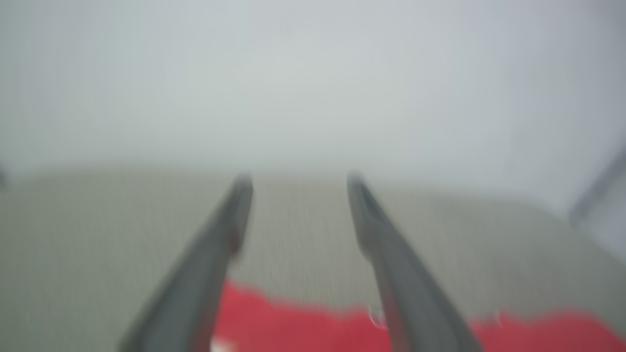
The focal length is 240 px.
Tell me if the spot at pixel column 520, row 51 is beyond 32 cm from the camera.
yes
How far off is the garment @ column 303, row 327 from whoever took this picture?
Looking through the camera, the garment @ column 303, row 327 is about 21 cm away.
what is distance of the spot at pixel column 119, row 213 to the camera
Seen from the camera, the spot at pixel column 119, row 213 lies at a depth of 31 cm.
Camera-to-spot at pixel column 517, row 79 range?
Judging by eye, the spot at pixel column 517, row 79 is 61 cm from the camera.
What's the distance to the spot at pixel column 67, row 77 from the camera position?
From the viewpoint of this photo, the spot at pixel column 67, row 77 is 46 cm away.
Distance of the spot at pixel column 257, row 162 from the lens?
The spot at pixel column 257, row 162 is at a depth of 61 cm.
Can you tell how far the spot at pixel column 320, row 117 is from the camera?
Relative to the camera, the spot at pixel column 320, row 117 sits at a depth of 58 cm.
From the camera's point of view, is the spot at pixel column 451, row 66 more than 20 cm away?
yes
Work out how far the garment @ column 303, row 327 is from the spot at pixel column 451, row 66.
The actual distance between the garment @ column 303, row 327 and the spot at pixel column 451, row 66 is close to 63 cm.
